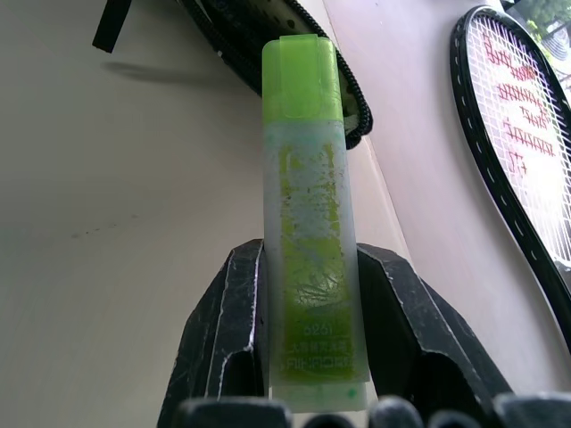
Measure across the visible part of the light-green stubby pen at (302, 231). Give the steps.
Real size ~ 2.2 cm
Edge pixels: (264, 232), (353, 230)
Apparent size = sqrt((353 - 264)**2 + (232 - 230)**2) = 89 px
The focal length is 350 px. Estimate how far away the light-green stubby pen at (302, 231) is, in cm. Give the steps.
Depth = focal length * real size / apparent size = 350 * 2.2 / 89 = 8.7 cm
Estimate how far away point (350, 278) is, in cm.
8.4
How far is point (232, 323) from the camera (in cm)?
6.1
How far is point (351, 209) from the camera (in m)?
0.091
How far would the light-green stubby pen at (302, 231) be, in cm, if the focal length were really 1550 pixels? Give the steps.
Depth = focal length * real size / apparent size = 1550 * 2.2 / 89 = 38.3 cm
